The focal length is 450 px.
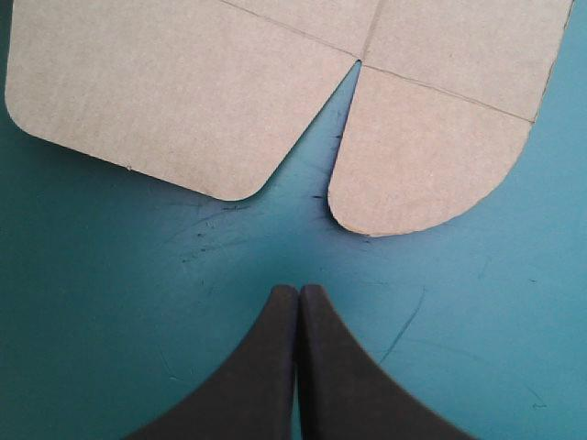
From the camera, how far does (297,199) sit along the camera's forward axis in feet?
0.80

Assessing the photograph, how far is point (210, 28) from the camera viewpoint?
23.9cm

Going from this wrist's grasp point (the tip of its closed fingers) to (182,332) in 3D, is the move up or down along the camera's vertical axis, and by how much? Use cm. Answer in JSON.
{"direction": "down", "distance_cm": 3.7}

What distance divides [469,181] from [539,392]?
0.12 metres

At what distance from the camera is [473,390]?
0.792ft

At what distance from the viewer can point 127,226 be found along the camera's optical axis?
23.8 cm

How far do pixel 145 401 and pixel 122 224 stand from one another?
0.09 metres

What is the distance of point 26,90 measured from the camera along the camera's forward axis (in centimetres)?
22.8

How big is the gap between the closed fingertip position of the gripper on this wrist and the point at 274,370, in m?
0.04

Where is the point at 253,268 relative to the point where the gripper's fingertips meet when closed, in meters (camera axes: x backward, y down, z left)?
(-0.117, 0.005, 0.022)

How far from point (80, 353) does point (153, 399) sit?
0.145ft

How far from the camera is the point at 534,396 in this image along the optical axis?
0.797 ft

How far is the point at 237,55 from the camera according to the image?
23.9 centimetres

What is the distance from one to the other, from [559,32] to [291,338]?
0.25 metres

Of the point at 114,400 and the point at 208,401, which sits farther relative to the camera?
the point at 114,400

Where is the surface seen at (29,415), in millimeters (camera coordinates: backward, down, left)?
(-230, 109, 132)

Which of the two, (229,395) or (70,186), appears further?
(70,186)

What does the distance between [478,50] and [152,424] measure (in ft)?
0.82

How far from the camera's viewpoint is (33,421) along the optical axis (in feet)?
0.76

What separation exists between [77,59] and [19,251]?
0.10 metres

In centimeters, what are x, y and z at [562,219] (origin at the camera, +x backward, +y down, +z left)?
(-24.9, 1.1, -14.7)

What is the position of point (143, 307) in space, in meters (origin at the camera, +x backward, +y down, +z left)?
(-0.236, 0.056, 0.077)

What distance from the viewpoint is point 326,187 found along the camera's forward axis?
0.24 metres

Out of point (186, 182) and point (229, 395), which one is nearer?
point (229, 395)

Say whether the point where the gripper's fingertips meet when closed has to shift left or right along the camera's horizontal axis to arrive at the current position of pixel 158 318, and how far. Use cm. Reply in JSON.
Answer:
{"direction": "left", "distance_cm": 7.1}
